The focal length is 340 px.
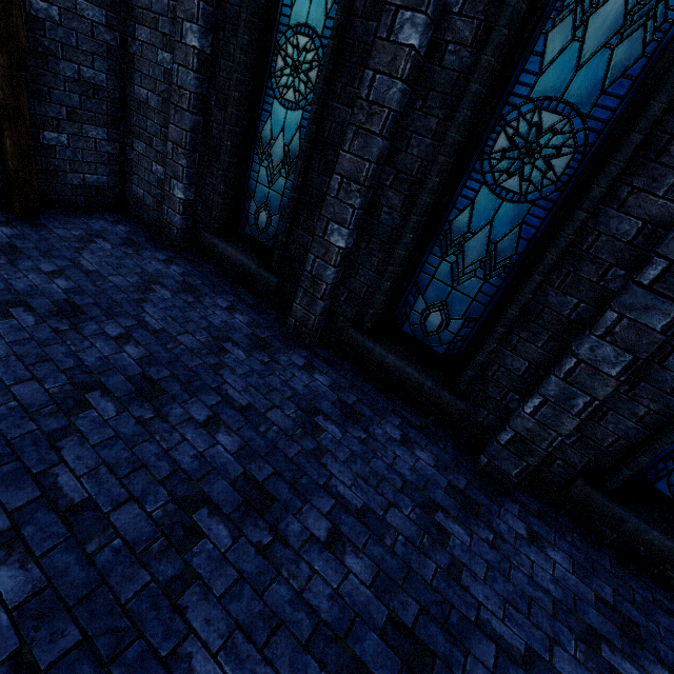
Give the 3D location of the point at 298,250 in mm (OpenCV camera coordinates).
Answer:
(-535, -1210, 4691)

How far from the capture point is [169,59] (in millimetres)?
4727

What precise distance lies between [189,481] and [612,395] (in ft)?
12.6

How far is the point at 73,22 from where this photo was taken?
457cm

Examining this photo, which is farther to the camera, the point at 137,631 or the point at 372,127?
the point at 372,127

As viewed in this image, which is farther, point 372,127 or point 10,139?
point 10,139

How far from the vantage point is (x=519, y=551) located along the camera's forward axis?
316cm

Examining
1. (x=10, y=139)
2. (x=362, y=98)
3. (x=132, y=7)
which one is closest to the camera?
(x=362, y=98)

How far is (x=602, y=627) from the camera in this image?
9.29 feet

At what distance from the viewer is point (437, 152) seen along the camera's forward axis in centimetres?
341

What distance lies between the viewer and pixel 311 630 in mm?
2156

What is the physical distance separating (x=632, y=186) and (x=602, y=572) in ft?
11.7

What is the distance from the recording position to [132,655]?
71.2 inches

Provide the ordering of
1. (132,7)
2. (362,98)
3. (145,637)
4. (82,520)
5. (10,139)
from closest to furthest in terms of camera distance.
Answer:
(145,637) < (82,520) < (362,98) < (10,139) < (132,7)

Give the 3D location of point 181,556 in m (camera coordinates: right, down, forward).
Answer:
(-1.03, 1.46, 2.24)

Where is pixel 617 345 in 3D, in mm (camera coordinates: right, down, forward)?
(2362, 75, 2836)

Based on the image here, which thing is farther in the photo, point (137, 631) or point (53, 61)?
point (53, 61)

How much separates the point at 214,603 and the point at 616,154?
14.2 feet

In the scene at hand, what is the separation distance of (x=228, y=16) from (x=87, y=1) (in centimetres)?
209

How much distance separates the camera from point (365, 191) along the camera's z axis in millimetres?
3729

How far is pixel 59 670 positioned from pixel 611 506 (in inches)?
172

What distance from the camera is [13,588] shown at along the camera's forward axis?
1.87 metres

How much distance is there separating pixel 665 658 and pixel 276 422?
151 inches
